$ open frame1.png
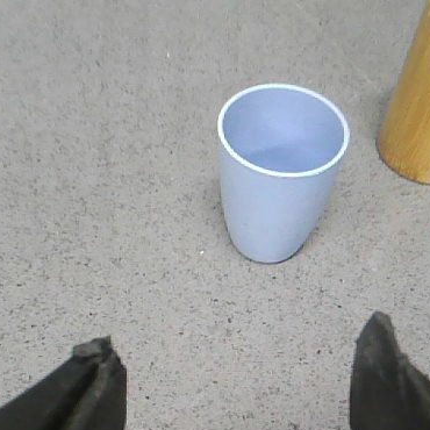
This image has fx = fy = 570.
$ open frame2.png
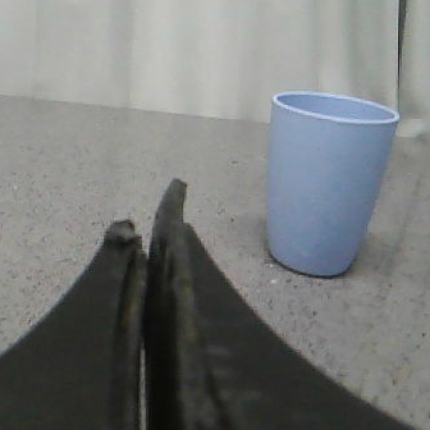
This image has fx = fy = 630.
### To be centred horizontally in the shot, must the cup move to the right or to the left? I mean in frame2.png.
left

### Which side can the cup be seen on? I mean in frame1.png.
right

